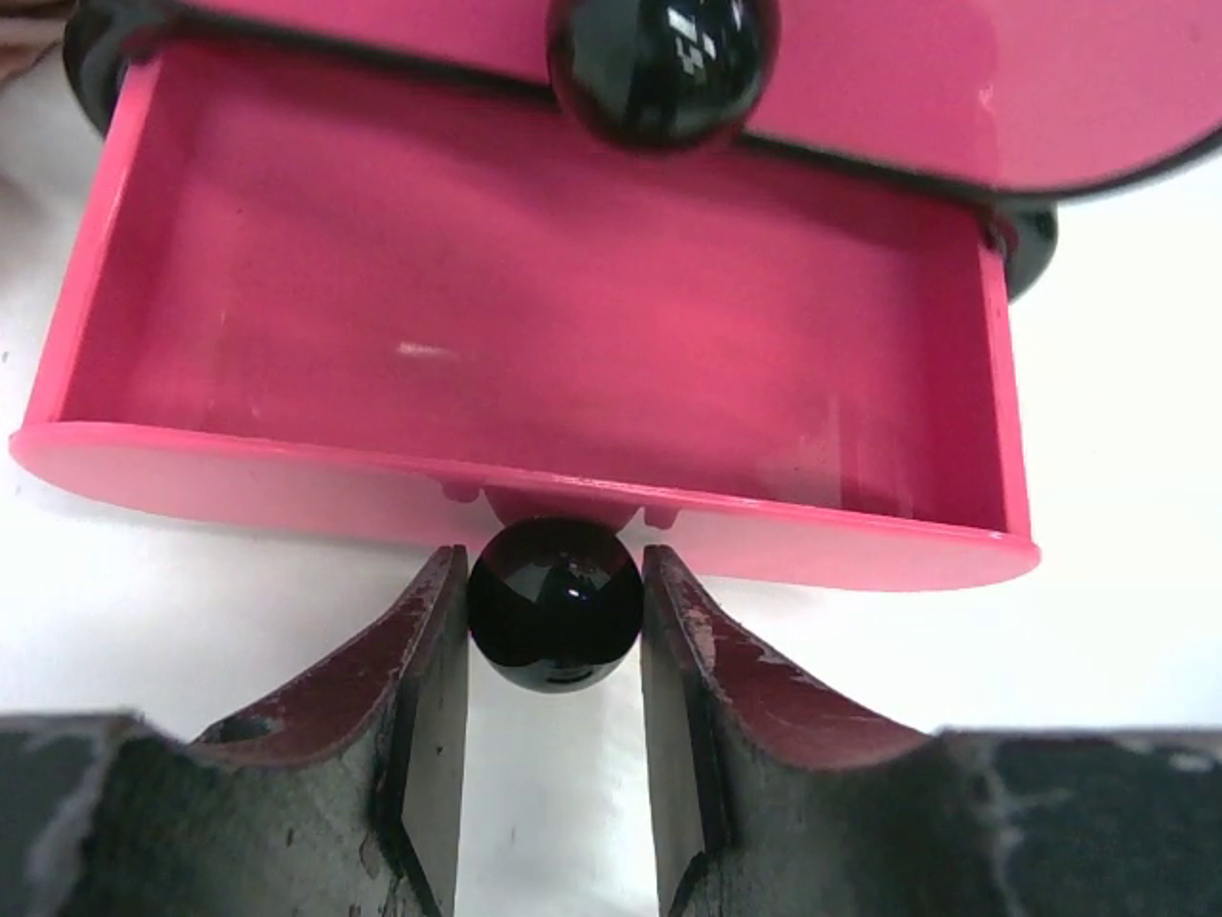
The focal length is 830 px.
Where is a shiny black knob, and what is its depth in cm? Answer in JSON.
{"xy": [554, 583], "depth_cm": 13.0}
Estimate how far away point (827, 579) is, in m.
0.165
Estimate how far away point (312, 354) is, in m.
0.161
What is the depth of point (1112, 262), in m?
0.235
